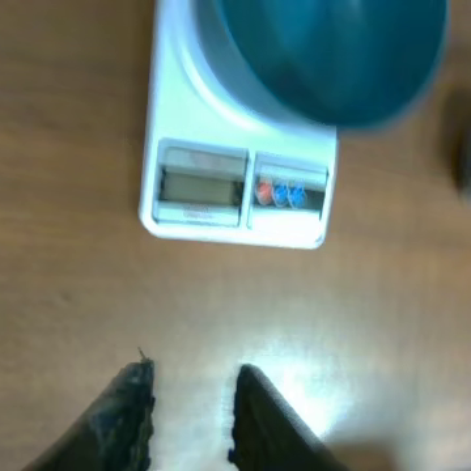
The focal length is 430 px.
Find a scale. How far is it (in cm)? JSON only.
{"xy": [240, 170], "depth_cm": 30.6}
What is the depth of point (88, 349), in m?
0.290
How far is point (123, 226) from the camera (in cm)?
29.5
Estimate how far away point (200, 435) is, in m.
0.328
